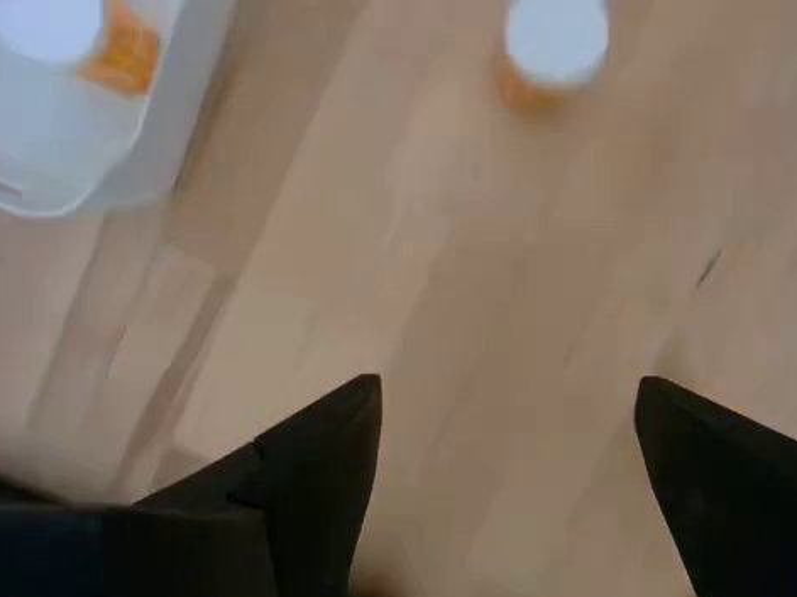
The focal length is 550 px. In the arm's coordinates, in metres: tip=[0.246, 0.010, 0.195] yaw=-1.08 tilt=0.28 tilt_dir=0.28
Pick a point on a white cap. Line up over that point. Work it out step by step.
White cap: at (559, 27)
Spot straight below the gripper: (457, 314)
Gap right in the picture ≈ 0.042 m
Gap up in the picture ≈ 0.134 m
Picture right, in the arm's axes = (cos(yaw), sin(yaw)) = (cos(-1.08), sin(-1.08)) = (0.471, -0.882)
Picture up, in the arm's axes = (-sin(yaw), cos(yaw)) = (0.882, 0.471)
Move = gap right * picture right + gap up * picture up = 0.042 * (0.471, -0.882) + 0.134 * (0.882, 0.471) = (0.138, 0.026) m
Target = tip + move = (0.246, 0.010) + (0.138, 0.026) = (0.384, 0.036) m
Distance to move = sqrt(0.138^2 + 0.026^2) = 0.140 m
Already lined up (within 0.02 m)? 0.140 >= 0.02, so no
